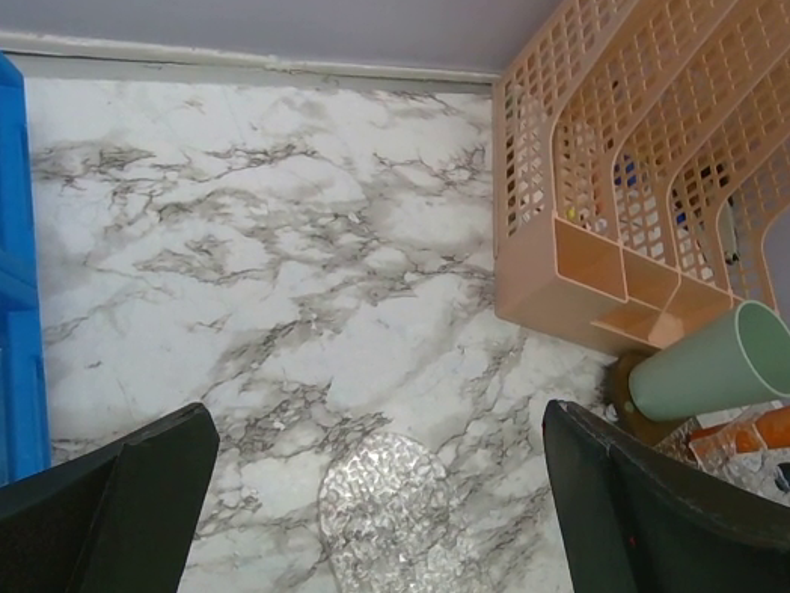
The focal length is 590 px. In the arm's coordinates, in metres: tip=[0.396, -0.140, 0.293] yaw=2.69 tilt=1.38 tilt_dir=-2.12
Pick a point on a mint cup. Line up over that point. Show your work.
Mint cup: pixel (741, 359)
Where the gripper would land: (189, 553)
Gap right in the picture ≈ 0.375 m
Gap up in the picture ≈ 0.148 m
Picture right, in the arm's axes = (cos(yaw), sin(yaw)) = (cos(2.69), sin(2.69)) = (-0.900, 0.436)
Picture up, in the arm's axes = (-sin(yaw), cos(yaw)) = (-0.436, -0.900)
Move = gap right × picture right + gap up × picture up = 0.375 × (-0.900, 0.436) + 0.148 × (-0.436, -0.900) = (-0.402, 0.030) m
Goal = tip + move = (0.396, -0.140) + (-0.402, 0.030) = (-0.006, -0.110) m
Distance to move = √((-0.402)² + 0.030²) = 0.403 m
Lined up to begin with (within 0.02 m)? 0.403 ≥ 0.02, so no
